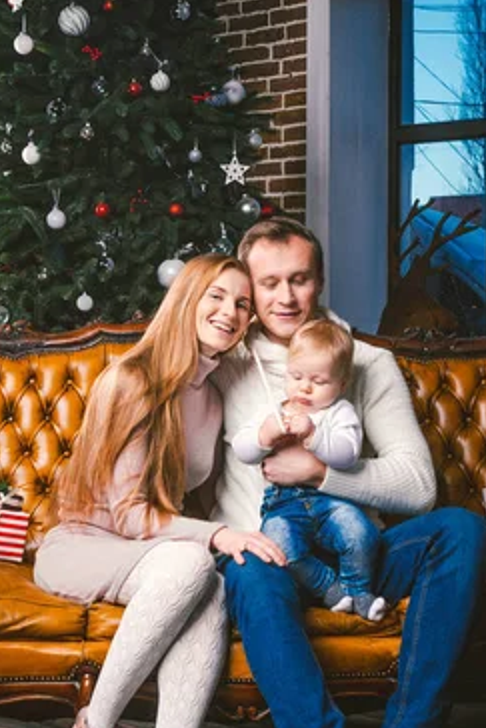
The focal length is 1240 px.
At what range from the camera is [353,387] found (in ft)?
9.44

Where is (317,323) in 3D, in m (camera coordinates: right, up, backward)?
(0.16, 0.09, -2.68)

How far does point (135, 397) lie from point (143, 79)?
8.80ft

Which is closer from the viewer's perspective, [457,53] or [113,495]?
[113,495]

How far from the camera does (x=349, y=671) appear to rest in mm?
2556

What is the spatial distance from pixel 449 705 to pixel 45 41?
11.4 feet

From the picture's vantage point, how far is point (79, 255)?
5.01 metres

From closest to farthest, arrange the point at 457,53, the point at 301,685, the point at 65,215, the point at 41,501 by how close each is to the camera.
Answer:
the point at 301,685 → the point at 41,501 → the point at 65,215 → the point at 457,53

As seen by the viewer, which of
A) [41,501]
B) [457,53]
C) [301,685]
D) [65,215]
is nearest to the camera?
[301,685]

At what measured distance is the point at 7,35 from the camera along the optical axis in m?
5.09

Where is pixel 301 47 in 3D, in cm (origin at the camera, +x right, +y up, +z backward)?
(26, 142, -554)

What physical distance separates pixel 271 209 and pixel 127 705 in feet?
10.2

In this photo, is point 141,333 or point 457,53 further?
point 457,53

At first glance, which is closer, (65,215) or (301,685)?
(301,685)

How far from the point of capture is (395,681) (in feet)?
8.51

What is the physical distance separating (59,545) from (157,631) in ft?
1.19

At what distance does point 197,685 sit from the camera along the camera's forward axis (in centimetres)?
239

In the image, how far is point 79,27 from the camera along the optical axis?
4878 millimetres

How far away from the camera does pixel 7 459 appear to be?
3357 mm

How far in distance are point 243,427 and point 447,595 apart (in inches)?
23.3

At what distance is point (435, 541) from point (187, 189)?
9.16 feet

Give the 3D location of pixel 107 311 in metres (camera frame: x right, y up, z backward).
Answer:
(-0.55, 0.21, -4.96)

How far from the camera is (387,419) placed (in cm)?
284
